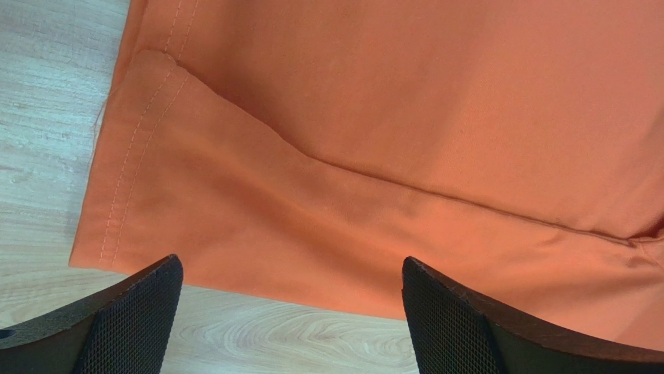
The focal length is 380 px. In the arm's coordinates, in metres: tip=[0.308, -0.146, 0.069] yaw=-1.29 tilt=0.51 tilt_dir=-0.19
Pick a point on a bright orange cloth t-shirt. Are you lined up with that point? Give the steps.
Bright orange cloth t-shirt: pixel (343, 136)
Where the gripper would land: (263, 205)
Error right in the picture ≈ 0.043 m
Error up in the picture ≈ 0.036 m
Picture right, in the arm's axes = (cos(yaw), sin(yaw)) = (cos(-1.29), sin(-1.29)) = (0.277, -0.961)
Picture up, in the arm's axes = (-sin(yaw), cos(yaw)) = (0.961, 0.277)
Move = error right * picture right + error up * picture up = 0.043 * (0.277, -0.961) + 0.036 * (0.961, 0.277) = (0.047, -0.031) m
New position = tip + move = (0.308, -0.146) + (0.047, -0.031) = (0.355, -0.177) m
Distance to move = sqrt(0.047^2 + (-0.031)^2) = 0.056 m
Lined up (within 0.02 m)? 0.056 >= 0.02, so no
